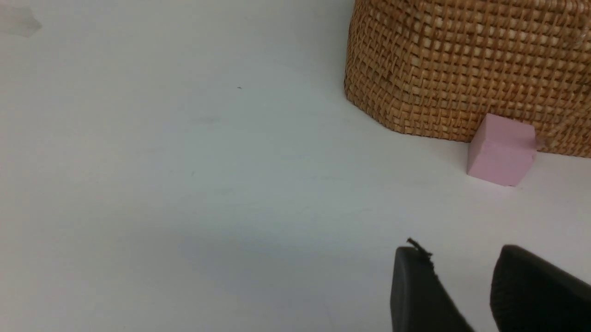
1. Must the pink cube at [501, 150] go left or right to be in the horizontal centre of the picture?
Left
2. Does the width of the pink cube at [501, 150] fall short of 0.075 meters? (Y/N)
Y
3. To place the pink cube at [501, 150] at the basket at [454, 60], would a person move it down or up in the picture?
Up
